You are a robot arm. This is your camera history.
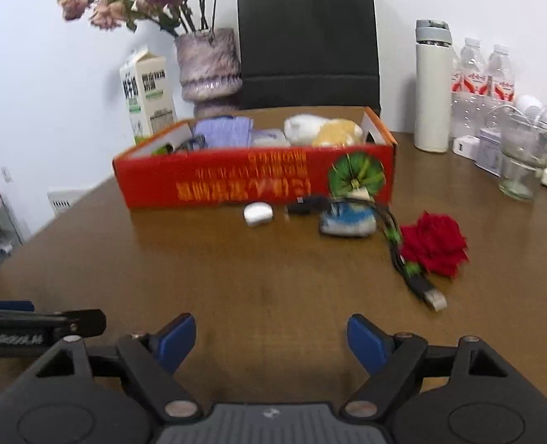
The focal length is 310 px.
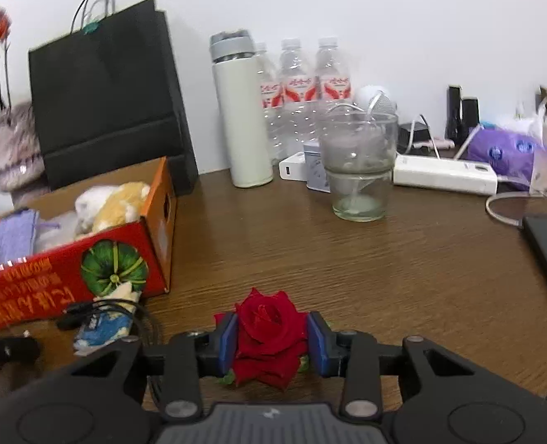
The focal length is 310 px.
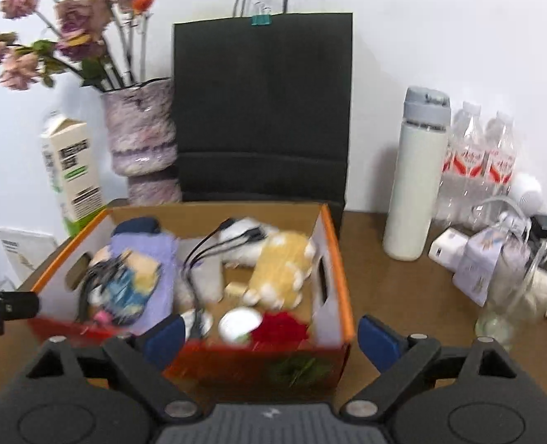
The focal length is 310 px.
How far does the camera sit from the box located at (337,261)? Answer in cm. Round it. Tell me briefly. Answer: Estimated at 29 centimeters.
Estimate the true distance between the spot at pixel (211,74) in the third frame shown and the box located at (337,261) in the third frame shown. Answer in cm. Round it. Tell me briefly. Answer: Approximately 29 centimeters.
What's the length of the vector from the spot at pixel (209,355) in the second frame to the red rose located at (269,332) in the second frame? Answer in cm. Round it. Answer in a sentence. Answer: It's about 4 centimeters.
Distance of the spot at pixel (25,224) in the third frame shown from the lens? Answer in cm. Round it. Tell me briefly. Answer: Approximately 78 centimeters.
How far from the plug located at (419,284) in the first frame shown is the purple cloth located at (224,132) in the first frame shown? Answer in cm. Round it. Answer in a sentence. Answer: That's roughly 32 centimeters.
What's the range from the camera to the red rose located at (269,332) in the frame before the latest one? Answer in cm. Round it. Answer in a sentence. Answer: I'd say 13 centimeters.
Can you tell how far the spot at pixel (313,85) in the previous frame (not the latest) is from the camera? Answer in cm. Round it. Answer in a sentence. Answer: It's roughly 49 centimeters from the lens.
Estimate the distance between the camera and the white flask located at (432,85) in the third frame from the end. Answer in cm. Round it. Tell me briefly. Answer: Maybe 41 centimeters.
